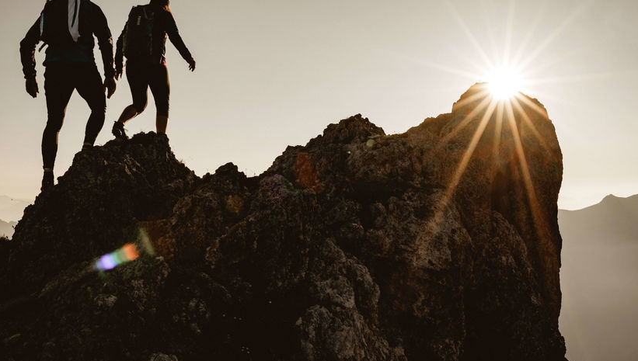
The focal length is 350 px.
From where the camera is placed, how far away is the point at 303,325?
19.8ft

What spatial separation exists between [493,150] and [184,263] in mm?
9859

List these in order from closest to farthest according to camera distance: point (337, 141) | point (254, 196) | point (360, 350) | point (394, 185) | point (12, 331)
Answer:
point (12, 331) → point (360, 350) → point (254, 196) → point (394, 185) → point (337, 141)

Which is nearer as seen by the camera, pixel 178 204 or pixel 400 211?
pixel 178 204

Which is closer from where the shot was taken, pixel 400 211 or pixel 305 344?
pixel 305 344

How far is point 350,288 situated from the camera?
6909mm

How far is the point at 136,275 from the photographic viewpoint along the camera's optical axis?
5.73m

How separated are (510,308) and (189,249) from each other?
320 inches

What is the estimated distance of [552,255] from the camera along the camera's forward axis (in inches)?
473

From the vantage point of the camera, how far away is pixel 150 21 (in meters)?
7.96

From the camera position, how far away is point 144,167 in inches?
299

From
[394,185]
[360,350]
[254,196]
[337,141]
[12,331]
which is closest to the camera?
[12,331]

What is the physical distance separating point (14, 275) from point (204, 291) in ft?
10.7

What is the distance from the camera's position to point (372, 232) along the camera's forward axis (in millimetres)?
8401

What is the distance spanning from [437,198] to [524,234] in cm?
414

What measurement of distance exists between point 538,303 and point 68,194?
37.6ft

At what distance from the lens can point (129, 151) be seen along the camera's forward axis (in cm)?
766

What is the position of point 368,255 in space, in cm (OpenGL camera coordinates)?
(112, -172, -817)

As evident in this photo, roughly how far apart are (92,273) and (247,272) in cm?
259

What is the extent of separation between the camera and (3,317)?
496 cm

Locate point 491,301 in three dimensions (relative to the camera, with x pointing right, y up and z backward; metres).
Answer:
(4.40, -3.11, -9.38)

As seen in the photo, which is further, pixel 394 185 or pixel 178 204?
pixel 394 185

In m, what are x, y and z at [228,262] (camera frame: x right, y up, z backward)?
(-1.71, -1.54, -6.63)
